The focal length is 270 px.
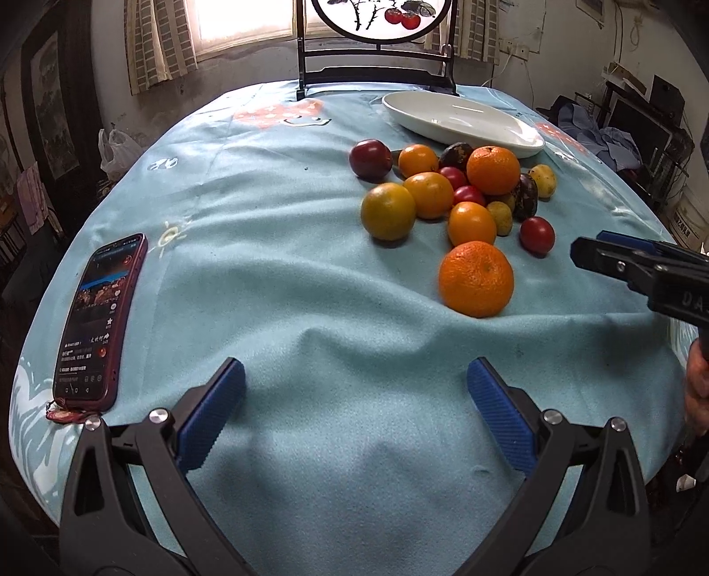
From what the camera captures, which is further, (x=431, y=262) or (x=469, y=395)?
(x=431, y=262)

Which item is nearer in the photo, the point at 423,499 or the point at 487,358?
the point at 423,499

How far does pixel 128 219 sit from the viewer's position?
0.685 ft

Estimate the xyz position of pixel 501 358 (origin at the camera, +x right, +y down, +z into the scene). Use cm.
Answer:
(7.3, 3.8, 11.6)

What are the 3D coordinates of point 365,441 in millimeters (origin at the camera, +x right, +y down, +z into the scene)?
(4, 67, 100)

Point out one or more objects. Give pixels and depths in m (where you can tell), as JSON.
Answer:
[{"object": "red-cased phone", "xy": [100, 319]}, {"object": "light blue cloth", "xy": [284, 274], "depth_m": 0.159}]

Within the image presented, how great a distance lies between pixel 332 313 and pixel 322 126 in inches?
11.88

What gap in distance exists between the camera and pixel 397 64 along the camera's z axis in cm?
92.0

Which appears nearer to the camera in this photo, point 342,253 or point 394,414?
point 394,414

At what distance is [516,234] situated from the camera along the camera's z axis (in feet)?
0.648

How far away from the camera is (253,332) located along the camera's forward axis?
139mm

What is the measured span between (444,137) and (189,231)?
0.935 ft

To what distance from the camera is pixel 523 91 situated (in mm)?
952

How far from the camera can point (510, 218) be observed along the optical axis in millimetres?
187

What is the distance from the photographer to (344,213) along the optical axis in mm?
208

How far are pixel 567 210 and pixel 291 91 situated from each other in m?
0.624

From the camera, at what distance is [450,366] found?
119 mm

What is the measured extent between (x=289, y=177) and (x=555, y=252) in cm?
25.2
